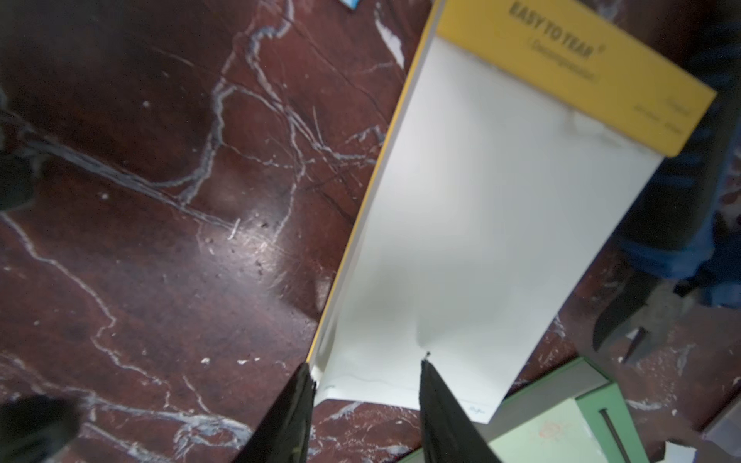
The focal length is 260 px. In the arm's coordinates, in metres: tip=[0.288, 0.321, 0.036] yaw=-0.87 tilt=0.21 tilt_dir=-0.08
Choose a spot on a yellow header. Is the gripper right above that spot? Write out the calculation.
Yellow header: pixel (549, 41)
Where the gripper would land: (362, 354)
Error right in the picture ≈ 0.050 m
Error up in the picture ≈ 0.101 m
Picture right, in the arm's axes = (cos(yaw), sin(yaw)) = (cos(-0.87), sin(-0.87)) = (0.645, -0.764)
Picture up, in the arm's axes = (-sin(yaw), cos(yaw)) = (0.764, 0.645)
Move = error right × picture right + error up × picture up = 0.050 × (0.645, -0.764) + 0.101 × (0.764, 0.645) = (0.109, 0.027) m
Target = tip + move = (0.288, 0.321) + (0.109, 0.027) = (0.397, 0.348) m
Distance to move = √(0.109² + 0.027²) = 0.112 m
Lined up (within 0.02 m)? 0.112 ≥ 0.02, so no
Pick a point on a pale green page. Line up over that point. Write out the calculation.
Pale green page: pixel (554, 438)
Where the gripper would land: (362, 354)
Error right in the picture ≈ 0.102 m
Error up in the picture ≈ -0.062 m
Picture right, in the arm's axes = (cos(yaw), sin(yaw)) = (cos(-0.87), sin(-0.87)) = (0.645, -0.764)
Picture up, in the arm's axes = (-sin(yaw), cos(yaw)) = (0.764, 0.645)
Move = error right × picture right + error up × picture up = 0.102 × (0.645, -0.764) + (-0.062) × (0.764, 0.645) = (0.018, -0.118) m
Target = tip + move = (0.288, 0.321) + (0.018, -0.118) = (0.306, 0.203) m
Distance to move = √(0.018² + (-0.118)²) = 0.119 m
Lined up before moving (within 0.02 m)? 0.119 ≥ 0.02, so no
